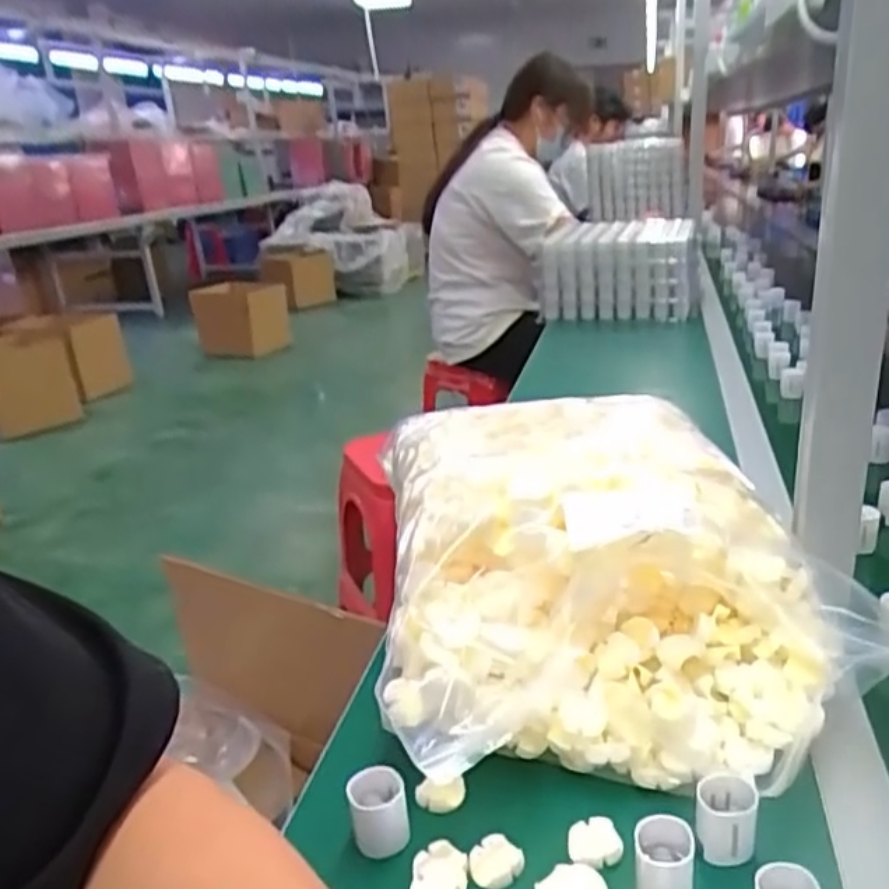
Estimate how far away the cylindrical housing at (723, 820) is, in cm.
43.1
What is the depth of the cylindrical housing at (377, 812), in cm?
43.7
